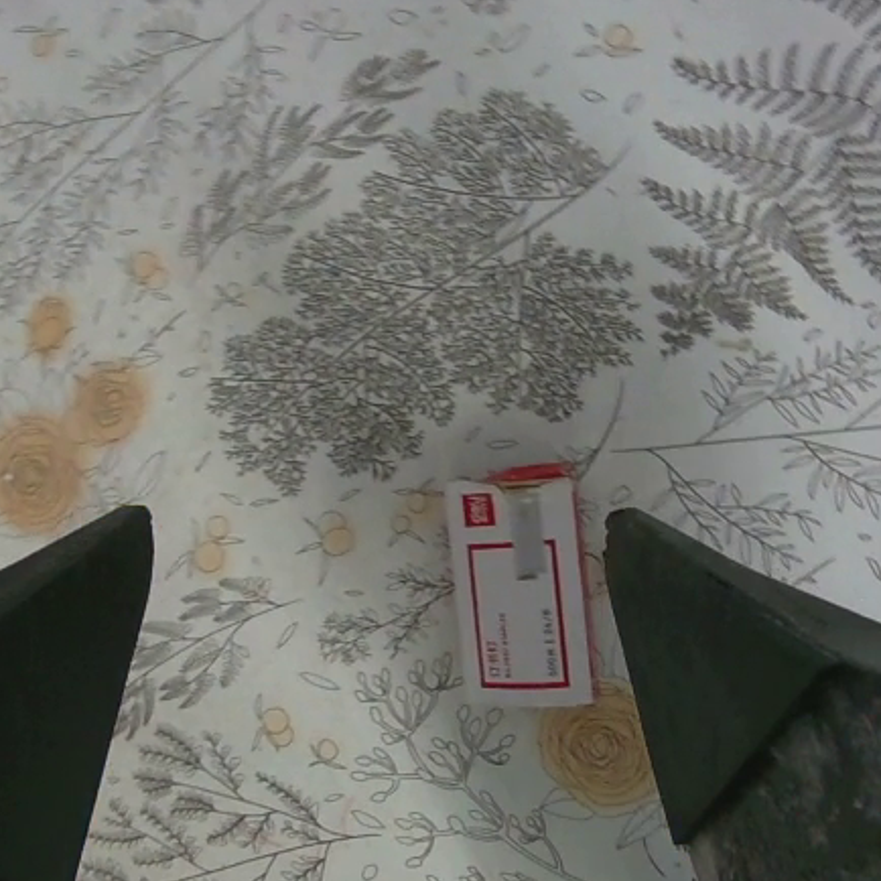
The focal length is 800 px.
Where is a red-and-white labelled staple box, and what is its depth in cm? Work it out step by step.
Pixel: (516, 528)
Edges: (508, 471), (533, 705)
Span in pixels = √((533 - 508)² + (705 - 471)²) = 235 px
True span ≈ 6.8 cm
Depth = focal length · true span / span in pixels = 800 · 6.8 / 235 = 23.1 cm
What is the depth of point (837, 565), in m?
0.225
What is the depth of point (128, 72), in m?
0.288
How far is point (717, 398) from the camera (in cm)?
23.5
